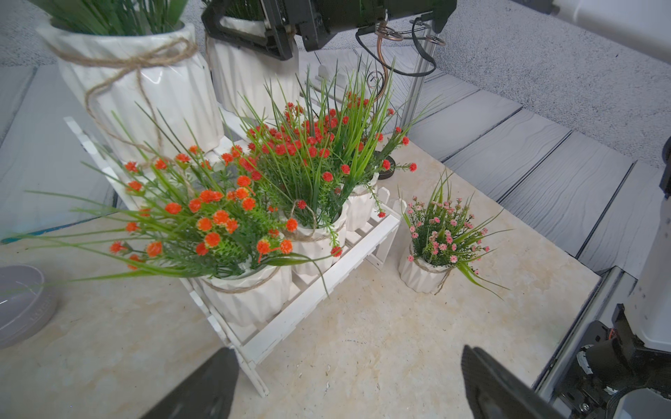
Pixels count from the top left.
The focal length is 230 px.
fingertip-to-white pot at pixel (248,307) distance (centimeters):
16.8
